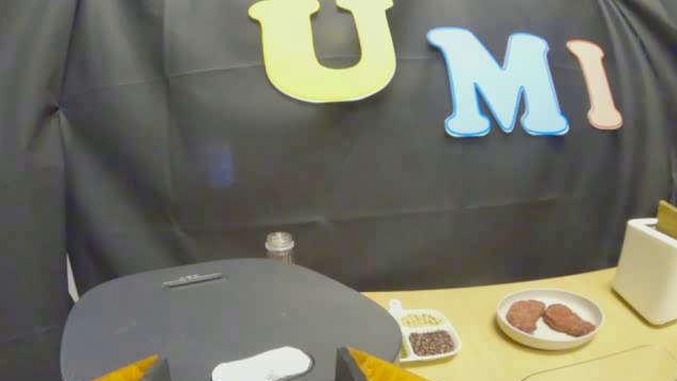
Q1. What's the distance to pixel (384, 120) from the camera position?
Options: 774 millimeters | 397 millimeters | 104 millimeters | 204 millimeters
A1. 774 millimeters

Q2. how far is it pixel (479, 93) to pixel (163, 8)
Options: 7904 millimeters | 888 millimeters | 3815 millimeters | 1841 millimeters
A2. 888 millimeters

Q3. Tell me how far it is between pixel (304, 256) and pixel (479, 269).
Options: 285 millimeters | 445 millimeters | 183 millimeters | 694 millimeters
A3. 445 millimeters

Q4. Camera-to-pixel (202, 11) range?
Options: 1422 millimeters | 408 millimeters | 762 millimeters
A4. 762 millimeters

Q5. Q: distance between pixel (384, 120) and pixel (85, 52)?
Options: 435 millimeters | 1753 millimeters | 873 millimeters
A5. 873 millimeters

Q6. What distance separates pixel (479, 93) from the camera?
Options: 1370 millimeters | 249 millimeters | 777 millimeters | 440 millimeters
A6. 777 millimeters

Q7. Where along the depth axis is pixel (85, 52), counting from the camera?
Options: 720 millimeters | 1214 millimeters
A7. 720 millimeters

